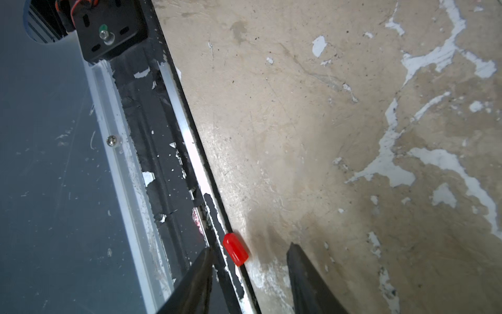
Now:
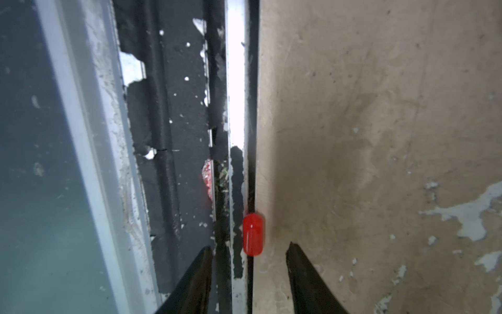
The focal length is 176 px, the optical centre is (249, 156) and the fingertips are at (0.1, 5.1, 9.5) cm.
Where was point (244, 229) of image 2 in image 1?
[225, 246]
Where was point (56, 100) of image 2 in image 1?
[117, 207]
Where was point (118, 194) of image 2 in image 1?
[149, 251]
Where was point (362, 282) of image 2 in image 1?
[347, 264]
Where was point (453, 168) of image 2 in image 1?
[343, 143]
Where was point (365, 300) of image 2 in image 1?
[364, 284]
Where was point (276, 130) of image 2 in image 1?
[224, 174]
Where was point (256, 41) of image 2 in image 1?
[198, 138]
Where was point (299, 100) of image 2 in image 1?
[229, 152]
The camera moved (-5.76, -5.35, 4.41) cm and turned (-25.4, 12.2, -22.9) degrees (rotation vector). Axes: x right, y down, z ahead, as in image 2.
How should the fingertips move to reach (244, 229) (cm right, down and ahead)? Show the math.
Same point in image 1: (225, 246)
Lens distortion: small
Corrected for the turn = (225, 246) rotated by (25.4, -12.2, 22.9) degrees = (172, 143)
Parallax in y = 143 − 229 = -86 px
Pixels from centre = 143 − 156 = -13 px
Depth = (focal length × move down − pixels from centre × move ahead) / parallax = (176 × (-5.35) − (-13) × 4.41) / (-86) = (-941.6 − (-57.33)) / (-86) = -884.27 / (-86) = 10.3 cm
Right of the camera ≈ -0.3 cm
Down from the camera ≈ 4.0 cm
From the fingertips = (right, down, depth) − fingertips = (-0.3, 4.0, 10.3) − (0.1, 5.1, 9.5) = (-0.4, -1.1, 0.8) cm
Would the fingertips close on that exact spot? maybe
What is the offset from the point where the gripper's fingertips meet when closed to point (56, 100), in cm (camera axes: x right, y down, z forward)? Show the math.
Same point in image 1: (117, 207)
Lens distortion: small, but non-square pixels can throw off triangulation
Estimated depth ≈ 8.2 cm
Right of the camera ≈ -9.1 cm
Down from the camera ≈ -2.4 cm
From the fingertips = (right, down, depth) − fingertips = (-9.1, -2.4, 8.2) − (0.1, 5.1, 9.5) = (-9.2, -7.5, -1.3) cm
Would the fingertips close on that exact spot? no
